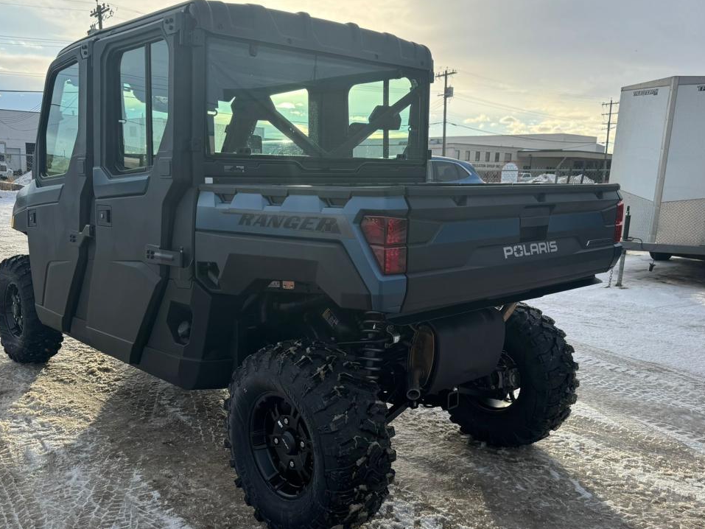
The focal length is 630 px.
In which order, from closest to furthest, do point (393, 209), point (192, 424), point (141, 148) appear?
point (393, 209) → point (141, 148) → point (192, 424)

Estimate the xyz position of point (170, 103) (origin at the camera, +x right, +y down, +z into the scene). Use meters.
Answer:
(-0.93, -0.82, 3.21)

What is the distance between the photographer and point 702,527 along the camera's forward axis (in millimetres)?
3150

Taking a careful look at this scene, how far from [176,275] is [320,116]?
128 cm

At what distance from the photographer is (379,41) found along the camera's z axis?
13.1ft

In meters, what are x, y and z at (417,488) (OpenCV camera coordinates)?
(0.35, 1.23, 3.42)

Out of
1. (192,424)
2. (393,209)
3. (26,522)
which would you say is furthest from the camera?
(192,424)

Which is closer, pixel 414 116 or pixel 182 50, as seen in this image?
pixel 182 50

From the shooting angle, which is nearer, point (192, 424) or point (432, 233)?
point (432, 233)

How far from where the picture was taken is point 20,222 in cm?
483

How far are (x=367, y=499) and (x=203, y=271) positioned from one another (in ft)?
4.63

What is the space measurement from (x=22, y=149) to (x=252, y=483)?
64.9 m

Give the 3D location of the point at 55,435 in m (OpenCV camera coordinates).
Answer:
(-1.91, 1.09, 3.92)

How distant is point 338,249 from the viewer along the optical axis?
2498mm

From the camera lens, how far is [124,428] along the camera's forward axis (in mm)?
4065

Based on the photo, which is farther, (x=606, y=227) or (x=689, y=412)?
(x=689, y=412)

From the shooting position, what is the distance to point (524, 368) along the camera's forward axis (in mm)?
3801

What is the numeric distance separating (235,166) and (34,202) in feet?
6.91

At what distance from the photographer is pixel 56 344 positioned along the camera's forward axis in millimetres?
5130

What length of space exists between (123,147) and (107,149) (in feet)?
0.41

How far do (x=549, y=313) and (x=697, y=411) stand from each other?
3.14 metres

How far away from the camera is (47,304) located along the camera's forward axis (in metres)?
4.49

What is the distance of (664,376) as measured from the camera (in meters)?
5.47
